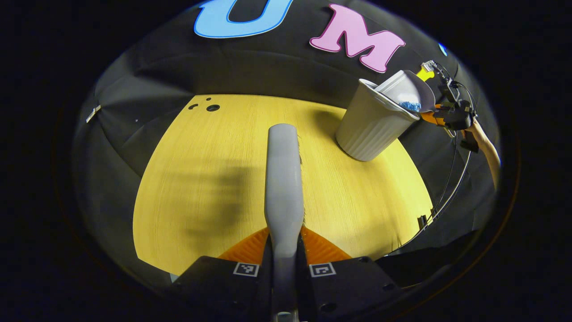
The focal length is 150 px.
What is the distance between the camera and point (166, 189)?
0.806 ft

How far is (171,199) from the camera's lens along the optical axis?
0.774ft

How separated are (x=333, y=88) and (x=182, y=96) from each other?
72.6 centimetres

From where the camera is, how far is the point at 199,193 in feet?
0.88

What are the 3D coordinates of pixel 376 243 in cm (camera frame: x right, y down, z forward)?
(23.7, 23.7, 25.8)

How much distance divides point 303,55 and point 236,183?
1.857ft

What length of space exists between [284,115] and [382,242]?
58.6cm

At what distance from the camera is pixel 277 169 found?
123mm

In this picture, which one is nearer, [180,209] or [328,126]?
[180,209]

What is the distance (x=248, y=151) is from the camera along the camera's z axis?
0.37 m

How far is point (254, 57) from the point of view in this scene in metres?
0.39

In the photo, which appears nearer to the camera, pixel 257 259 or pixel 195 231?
pixel 257 259

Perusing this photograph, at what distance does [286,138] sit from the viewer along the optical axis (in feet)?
0.46

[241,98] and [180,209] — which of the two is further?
[241,98]

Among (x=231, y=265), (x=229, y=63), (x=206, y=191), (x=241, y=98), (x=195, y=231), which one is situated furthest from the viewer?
(x=241, y=98)

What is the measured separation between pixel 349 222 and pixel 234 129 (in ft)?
1.45

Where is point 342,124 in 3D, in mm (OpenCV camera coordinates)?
(193, -150, 444)

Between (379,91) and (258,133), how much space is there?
0.40 meters

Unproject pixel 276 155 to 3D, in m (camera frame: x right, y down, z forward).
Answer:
(-0.008, -0.008, 0.131)

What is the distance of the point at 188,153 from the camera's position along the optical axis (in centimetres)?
32.5

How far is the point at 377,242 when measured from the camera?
0.858ft

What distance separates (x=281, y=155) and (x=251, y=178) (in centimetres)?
21.2

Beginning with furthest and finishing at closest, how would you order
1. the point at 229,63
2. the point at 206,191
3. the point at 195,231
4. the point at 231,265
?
the point at 229,63
the point at 206,191
the point at 195,231
the point at 231,265
